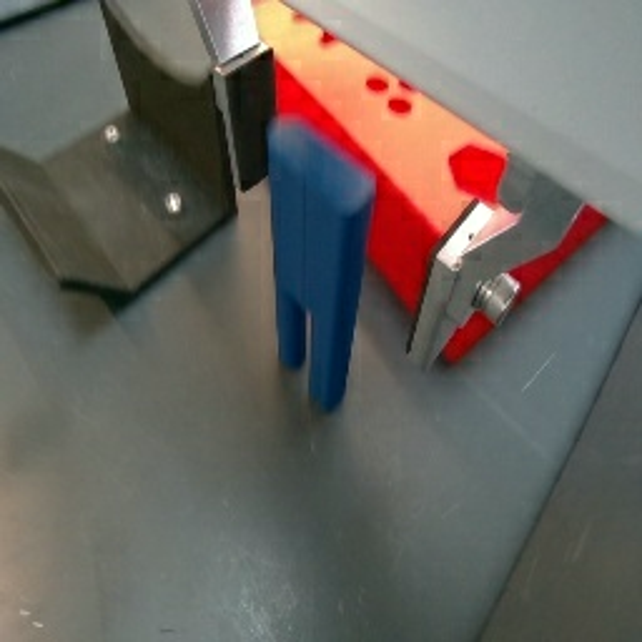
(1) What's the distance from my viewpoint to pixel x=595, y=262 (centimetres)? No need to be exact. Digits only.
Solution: 24
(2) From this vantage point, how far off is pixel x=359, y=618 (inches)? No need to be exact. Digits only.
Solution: 6
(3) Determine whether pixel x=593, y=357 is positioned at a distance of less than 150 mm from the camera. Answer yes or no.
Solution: no
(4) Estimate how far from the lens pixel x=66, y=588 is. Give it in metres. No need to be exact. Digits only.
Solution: 0.16
